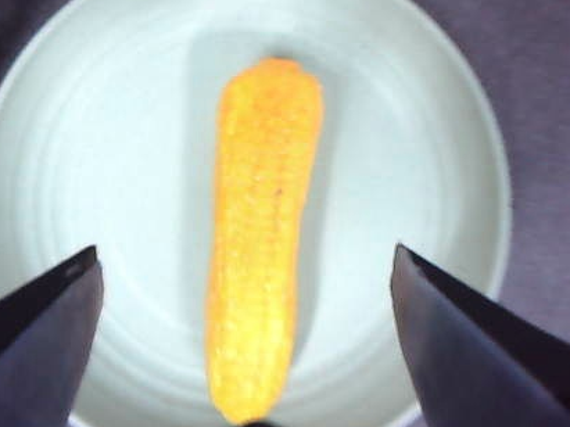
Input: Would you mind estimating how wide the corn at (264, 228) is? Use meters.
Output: 0.031 meters
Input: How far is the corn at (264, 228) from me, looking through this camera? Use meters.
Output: 0.219 meters
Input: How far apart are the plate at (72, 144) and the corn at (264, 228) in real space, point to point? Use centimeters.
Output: 8.9 centimeters
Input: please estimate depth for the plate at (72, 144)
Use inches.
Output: 10.0 inches
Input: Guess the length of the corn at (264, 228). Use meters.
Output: 0.133 meters
